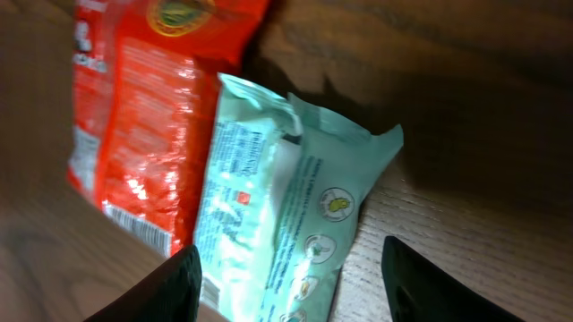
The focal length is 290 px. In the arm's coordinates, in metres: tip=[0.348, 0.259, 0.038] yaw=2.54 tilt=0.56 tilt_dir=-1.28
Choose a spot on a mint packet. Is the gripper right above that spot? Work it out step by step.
Mint packet: at (286, 206)
Going straight down, the gripper lands at: (306, 245)
Offset right in the image ~ -0.007 m
Offset up in the image ~ 0.016 m
Image right, in the arm's axes = (cos(yaw), sin(yaw)) = (cos(2.54), sin(2.54)) = (-0.824, 0.566)
Image up, in the arm's axes = (-sin(yaw), cos(yaw)) = (-0.566, -0.824)
Move = offset right * image right + offset up * image up = -0.007 * (-0.824, 0.566) + 0.016 * (-0.566, -0.824) = (-0.003, -0.017) m
Goal = tip + move = (0.348, 0.259) + (-0.003, -0.017) = (0.345, 0.242) m
Length of the move = sqrt((-0.003)**2 + (-0.017)**2) = 0.017 m
Lined up (within 0.02 m)? 0.017 < 0.02, so yes
